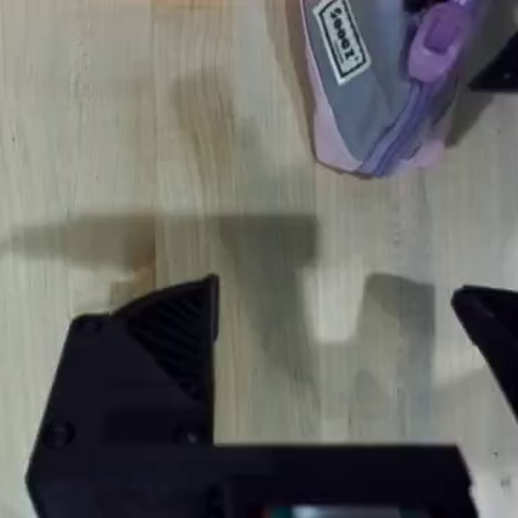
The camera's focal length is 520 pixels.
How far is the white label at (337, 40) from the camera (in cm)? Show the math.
Actual size ≈ 1.9 cm
Edge pixels: (325, 45), (360, 32)
Size in the image = √((360 - 325)² + (45 - 32)²) = 37 px
Distance from the camera = focal length · actual size / size in the image = 520 · 1.9 / 37 = 26.7 cm
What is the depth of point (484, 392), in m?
0.306
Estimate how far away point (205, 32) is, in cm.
29.9
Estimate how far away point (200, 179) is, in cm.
29.7
